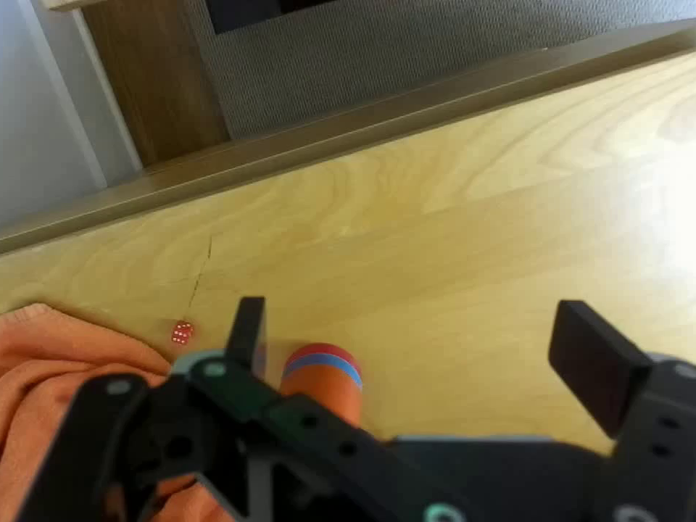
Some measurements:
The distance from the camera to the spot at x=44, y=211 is 845 millimetres.
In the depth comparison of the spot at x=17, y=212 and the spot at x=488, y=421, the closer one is the spot at x=488, y=421.
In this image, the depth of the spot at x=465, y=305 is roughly 478 millimetres.
